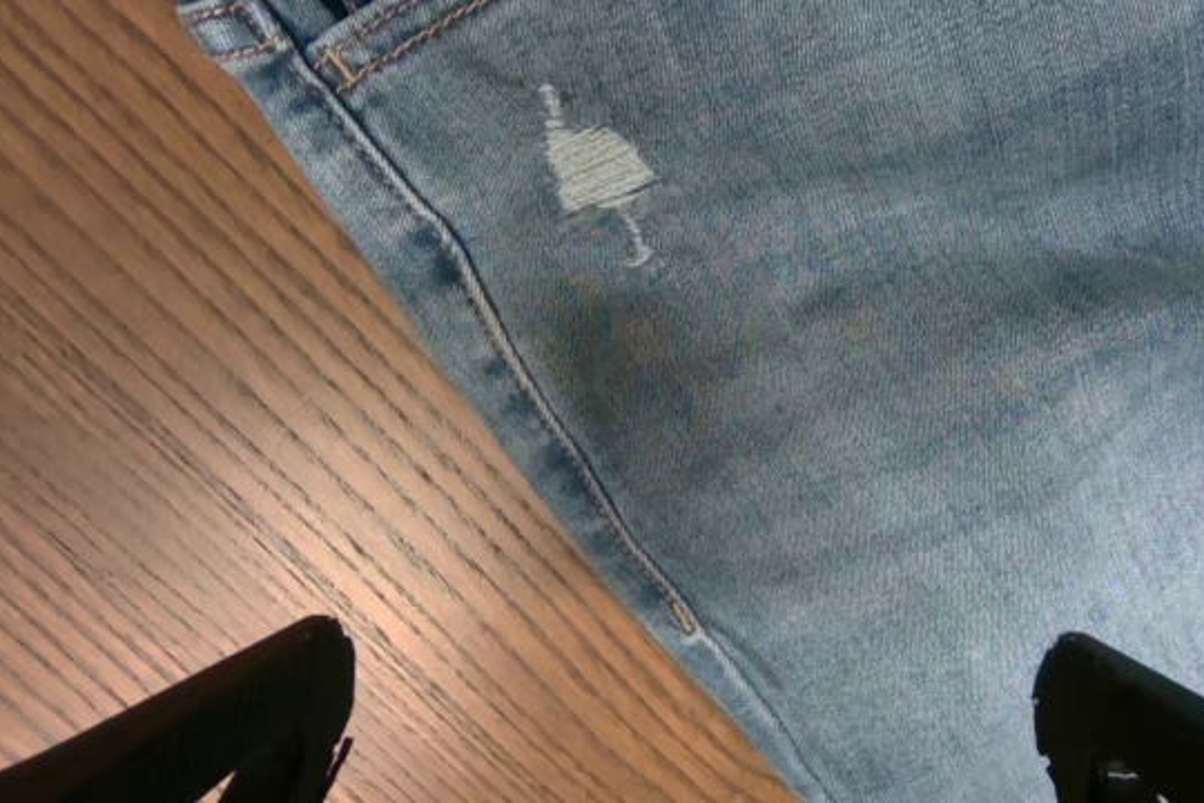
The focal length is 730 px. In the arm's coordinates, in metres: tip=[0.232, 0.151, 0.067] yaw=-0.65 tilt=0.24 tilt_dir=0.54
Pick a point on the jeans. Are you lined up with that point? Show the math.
Jeans: at (904, 286)
Where the gripper would land: (666, 473)
Gap right in the picture ≈ 0.053 m
Gap up in the picture ≈ 0.043 m
Picture right, in the arm's axes = (cos(yaw), sin(yaw)) = (cos(-0.65), sin(-0.65)) = (0.796, -0.605)
Picture up, in the arm's axes = (-sin(yaw), cos(yaw)) = (0.605, 0.796)
Move = gap right × picture right + gap up × picture up = 0.053 × (0.796, -0.605) + 0.043 × (0.605, 0.796) = (0.068, 0.002) m
New position = tip + move = (0.232, 0.151) + (0.068, 0.002) = (0.300, 0.153) m
Length of the move = √(0.068² + 0.002²) = 0.068 m
Lined up (within 0.02 m)? 0.068 ≥ 0.02, so no
